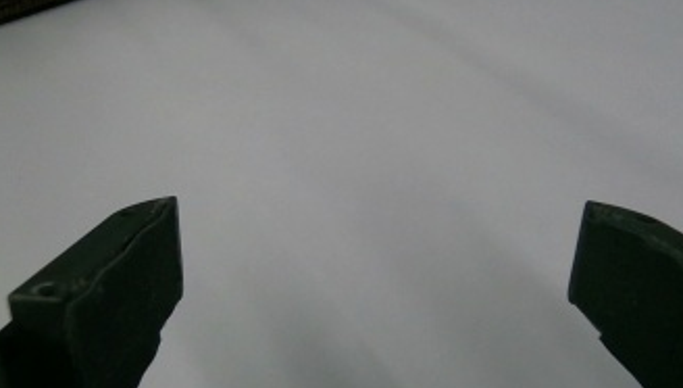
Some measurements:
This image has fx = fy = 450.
pixel (284, 295) depth (from camera) (mm): 177
less depth (pixel (159, 84) vs pixel (375, 128)): pixel (375, 128)
closer one (pixel (681, 172), pixel (361, 65)): pixel (681, 172)
pixel (317, 55) distance from lens (mm): 274
d(pixel (681, 172), pixel (375, 128)) (mm): 137
depth at pixel (429, 19) (mm): 290
estimated 3D distance, pixel (159, 84) to pixel (317, 55) (mm): 97
